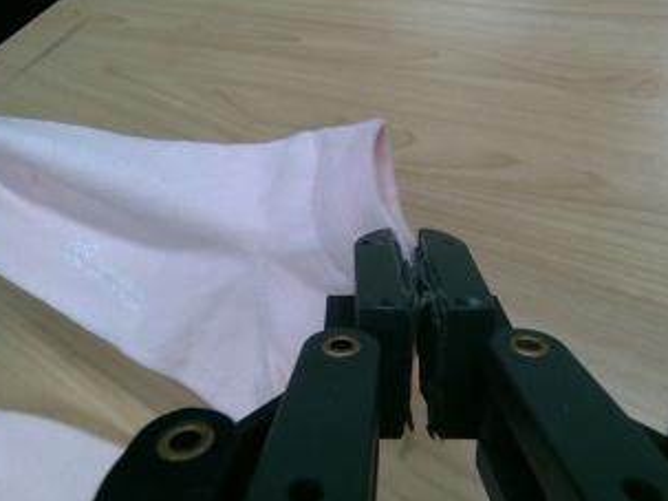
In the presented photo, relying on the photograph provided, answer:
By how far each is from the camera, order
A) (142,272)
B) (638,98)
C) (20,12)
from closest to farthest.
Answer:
(142,272), (638,98), (20,12)

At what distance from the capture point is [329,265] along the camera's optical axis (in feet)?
0.339

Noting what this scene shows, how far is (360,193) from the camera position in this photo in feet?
0.383

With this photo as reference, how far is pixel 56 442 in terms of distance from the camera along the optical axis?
0.182m

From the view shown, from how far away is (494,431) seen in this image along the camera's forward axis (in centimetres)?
7.2

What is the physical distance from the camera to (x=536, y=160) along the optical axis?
0.199 meters

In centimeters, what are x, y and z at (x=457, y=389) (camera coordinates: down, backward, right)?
(2.3, -7.8, 2.0)

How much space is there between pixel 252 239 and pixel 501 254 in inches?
4.09

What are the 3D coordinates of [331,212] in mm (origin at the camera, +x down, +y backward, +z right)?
(-9, -115, 0)

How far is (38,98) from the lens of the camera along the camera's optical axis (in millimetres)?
367

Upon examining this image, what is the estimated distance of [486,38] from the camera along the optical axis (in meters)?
0.256

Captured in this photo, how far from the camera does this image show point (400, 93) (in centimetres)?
25.0

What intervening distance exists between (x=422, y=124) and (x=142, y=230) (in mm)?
141

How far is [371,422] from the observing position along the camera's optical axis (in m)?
0.057

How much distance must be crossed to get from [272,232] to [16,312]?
0.191 m

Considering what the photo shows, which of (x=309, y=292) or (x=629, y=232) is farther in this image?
(x=629, y=232)

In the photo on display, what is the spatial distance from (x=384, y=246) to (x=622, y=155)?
147mm

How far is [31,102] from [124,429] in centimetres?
29.0

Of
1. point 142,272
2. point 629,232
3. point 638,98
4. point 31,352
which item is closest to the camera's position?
point 142,272

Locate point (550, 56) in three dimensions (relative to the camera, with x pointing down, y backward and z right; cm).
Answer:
(-9.8, -23.3, 10.9)

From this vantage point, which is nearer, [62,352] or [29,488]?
[29,488]

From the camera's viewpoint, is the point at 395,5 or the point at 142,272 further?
the point at 395,5

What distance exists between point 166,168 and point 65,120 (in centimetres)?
23.3
